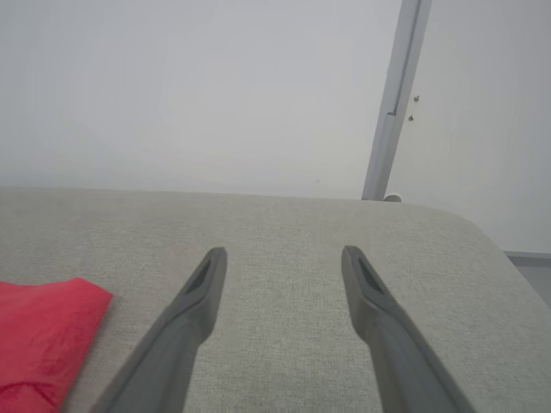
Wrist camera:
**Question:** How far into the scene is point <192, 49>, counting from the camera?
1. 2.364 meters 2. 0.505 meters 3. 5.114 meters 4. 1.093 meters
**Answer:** 2

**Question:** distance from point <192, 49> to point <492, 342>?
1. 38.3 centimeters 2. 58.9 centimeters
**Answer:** 2

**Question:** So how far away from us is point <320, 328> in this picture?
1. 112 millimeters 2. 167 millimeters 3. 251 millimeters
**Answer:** 3

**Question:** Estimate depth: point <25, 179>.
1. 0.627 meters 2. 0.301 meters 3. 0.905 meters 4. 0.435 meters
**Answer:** 1

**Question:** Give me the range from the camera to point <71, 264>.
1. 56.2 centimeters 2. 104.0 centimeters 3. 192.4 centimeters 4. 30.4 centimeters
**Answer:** 4

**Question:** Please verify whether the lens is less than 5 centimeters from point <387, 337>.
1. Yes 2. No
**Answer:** 2

